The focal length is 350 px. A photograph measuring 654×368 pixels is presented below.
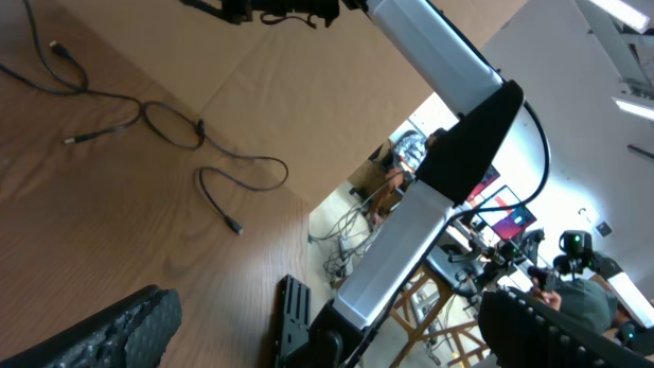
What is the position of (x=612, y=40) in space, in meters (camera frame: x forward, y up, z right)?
(3.422, 1.454, 2.896)

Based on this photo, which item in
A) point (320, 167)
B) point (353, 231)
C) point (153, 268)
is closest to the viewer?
point (153, 268)

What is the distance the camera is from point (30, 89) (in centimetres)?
53.7

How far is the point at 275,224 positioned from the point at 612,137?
186.56 inches

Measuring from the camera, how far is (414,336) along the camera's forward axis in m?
2.170

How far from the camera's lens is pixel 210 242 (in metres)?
0.603

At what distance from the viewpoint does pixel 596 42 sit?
3.590m

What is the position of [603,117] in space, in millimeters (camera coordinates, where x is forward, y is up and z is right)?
(3878, 769, 3185)

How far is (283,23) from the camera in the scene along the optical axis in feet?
2.637

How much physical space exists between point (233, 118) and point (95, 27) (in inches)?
14.26

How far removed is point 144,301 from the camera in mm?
84

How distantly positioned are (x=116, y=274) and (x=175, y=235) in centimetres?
12.5

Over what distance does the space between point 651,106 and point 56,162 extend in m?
4.788

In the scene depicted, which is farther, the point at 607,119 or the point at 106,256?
the point at 607,119

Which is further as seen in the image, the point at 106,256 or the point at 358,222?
the point at 358,222

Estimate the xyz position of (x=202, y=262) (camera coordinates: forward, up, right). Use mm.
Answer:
(556, -126, -199)

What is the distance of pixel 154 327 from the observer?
88mm

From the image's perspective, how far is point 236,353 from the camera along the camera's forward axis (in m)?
0.486

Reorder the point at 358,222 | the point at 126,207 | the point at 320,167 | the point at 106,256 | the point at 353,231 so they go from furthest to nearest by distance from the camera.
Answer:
the point at 358,222, the point at 353,231, the point at 320,167, the point at 126,207, the point at 106,256

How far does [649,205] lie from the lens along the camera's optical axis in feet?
13.987

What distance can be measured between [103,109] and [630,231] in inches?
229.83

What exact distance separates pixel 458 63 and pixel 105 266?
486mm

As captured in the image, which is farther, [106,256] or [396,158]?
[396,158]
